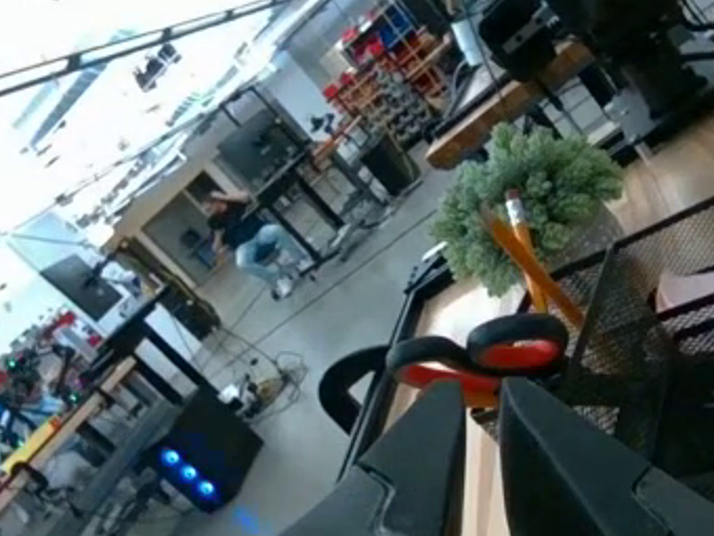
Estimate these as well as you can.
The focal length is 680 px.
Input: how far is it the surface at (628, 492) to the surface at (322, 307)
Report lengths in feet. Tell me briefly.
Output: distance from the surface at (628, 492) to the surface at (322, 307) is roughly 17.8 feet
Input: Estimate the camera's range to the surface at (162, 516). Report lengths in feet. Tell me briefly.
Output: The camera sees the surface at (162, 516) at a depth of 12.9 feet.
Input: Relative to the camera, is the surface at (91, 196) farther off than the surface at (589, 160)?
Output: yep
Input: Estimate how far from the lens the surface at (322, 307) is. Report lengths in feet. Tell me briefly.
Output: Looking through the camera, the surface at (322, 307) is about 17.9 feet away.
